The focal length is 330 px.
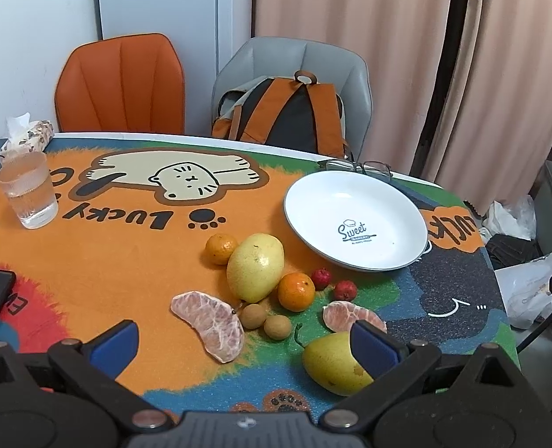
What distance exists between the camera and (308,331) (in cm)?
33.9

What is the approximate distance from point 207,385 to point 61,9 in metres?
1.231

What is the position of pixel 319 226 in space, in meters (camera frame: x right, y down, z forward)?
(0.060, 0.004, 0.456)

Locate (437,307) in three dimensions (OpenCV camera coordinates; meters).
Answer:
(0.209, 0.103, 0.375)

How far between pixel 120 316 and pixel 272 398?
187 mm

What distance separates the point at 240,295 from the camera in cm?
33.5

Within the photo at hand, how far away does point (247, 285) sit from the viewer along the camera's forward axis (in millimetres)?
331

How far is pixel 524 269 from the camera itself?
1.273 meters

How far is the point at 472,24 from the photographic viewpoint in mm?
1131

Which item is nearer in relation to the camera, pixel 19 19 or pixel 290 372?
pixel 290 372

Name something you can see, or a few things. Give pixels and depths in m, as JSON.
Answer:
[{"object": "backpack", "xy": [284, 114], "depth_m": 0.826}, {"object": "big yellow-green mango", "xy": [255, 267], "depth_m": 0.332}, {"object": "white plate", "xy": [390, 198], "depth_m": 0.490}, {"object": "orange chair", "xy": [121, 83], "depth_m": 1.021}, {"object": "yellow pear", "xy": [330, 365], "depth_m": 0.261}]

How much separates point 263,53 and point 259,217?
67.1 cm

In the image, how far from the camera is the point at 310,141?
80.8cm

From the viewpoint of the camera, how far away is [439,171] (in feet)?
5.549

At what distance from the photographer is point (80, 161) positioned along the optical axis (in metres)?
0.561

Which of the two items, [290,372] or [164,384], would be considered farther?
[290,372]

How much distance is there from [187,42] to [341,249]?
1.005 metres
